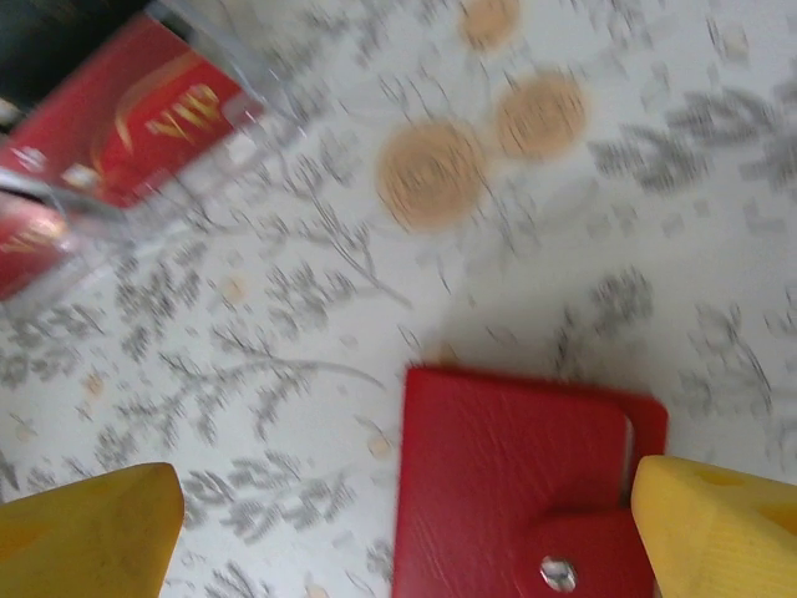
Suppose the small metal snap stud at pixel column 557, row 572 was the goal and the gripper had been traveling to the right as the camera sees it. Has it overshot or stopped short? stopped short
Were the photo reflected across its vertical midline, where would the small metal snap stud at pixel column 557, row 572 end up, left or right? left
